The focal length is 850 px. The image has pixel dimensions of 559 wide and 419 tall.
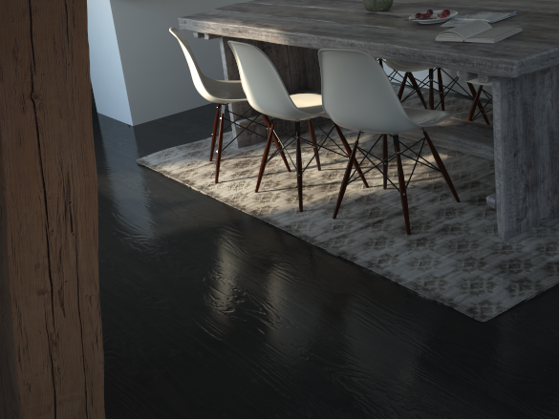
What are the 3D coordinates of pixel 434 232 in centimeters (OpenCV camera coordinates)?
(63, 9, 353)

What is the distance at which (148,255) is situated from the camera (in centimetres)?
366

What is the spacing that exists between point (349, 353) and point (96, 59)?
3.76 metres

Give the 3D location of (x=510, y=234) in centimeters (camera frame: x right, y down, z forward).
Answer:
(90, 10, 338)

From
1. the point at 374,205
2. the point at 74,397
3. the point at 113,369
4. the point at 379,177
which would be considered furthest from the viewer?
the point at 379,177

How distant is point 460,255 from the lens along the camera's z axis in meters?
3.31

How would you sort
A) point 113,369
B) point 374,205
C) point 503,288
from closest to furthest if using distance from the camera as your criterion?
point 113,369 → point 503,288 → point 374,205

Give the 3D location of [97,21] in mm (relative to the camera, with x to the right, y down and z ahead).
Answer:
(-1226, -1272, 5631)

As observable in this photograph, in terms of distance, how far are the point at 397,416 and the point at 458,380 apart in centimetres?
25

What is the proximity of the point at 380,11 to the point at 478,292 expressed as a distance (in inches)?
63.4

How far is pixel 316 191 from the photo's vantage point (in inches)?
162

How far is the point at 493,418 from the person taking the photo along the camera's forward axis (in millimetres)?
2379

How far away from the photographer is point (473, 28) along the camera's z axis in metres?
3.27

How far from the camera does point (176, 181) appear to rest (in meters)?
4.51

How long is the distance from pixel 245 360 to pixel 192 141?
2584 millimetres

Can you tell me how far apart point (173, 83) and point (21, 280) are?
459 centimetres

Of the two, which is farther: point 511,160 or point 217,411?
point 511,160

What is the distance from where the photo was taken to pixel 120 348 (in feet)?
9.67

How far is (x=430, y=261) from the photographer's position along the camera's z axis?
328 cm

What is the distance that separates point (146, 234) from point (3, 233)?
2609 millimetres

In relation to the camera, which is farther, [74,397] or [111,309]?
[111,309]

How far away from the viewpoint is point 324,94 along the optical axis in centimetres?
356

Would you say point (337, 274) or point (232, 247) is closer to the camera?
point (337, 274)
